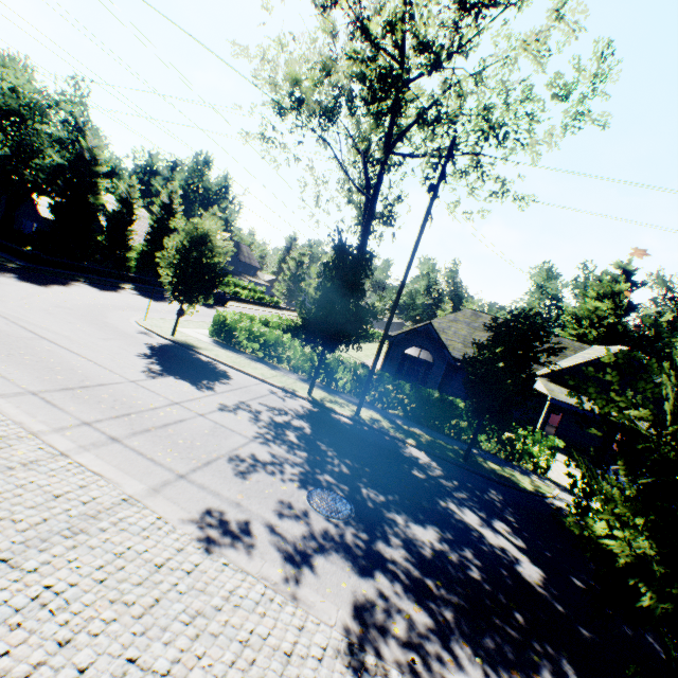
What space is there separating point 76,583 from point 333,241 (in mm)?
13441

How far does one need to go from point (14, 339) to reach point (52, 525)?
9.11 metres

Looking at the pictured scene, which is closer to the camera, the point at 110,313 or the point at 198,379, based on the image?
the point at 198,379

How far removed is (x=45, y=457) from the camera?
6.16m

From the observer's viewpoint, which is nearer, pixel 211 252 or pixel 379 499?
pixel 379 499

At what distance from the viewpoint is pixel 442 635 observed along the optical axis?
5277 millimetres

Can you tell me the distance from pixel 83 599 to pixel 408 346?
2334 cm

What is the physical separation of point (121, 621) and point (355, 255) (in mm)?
11800

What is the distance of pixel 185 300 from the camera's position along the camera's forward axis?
17594mm

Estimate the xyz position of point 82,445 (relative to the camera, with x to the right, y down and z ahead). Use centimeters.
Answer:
(-518, 215, 684)

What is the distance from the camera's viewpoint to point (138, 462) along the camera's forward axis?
691cm

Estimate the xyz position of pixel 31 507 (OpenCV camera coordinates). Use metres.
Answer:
(-4.53, 2.49, 4.99)

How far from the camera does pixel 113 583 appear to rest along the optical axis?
4.34 m

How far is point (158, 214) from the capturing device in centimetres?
3509

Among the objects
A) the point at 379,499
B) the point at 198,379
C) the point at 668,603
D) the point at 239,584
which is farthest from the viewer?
the point at 198,379

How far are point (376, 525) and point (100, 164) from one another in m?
32.9

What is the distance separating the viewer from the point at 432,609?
5.71m

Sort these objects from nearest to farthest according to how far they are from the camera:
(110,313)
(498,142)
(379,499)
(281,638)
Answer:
(281,638)
(379,499)
(498,142)
(110,313)

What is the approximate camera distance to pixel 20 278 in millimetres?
19312

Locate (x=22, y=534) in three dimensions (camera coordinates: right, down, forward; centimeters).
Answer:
(-426, 264, 457)

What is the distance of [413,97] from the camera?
55.3 ft

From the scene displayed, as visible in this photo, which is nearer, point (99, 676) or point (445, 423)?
point (99, 676)

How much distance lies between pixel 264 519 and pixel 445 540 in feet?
14.0
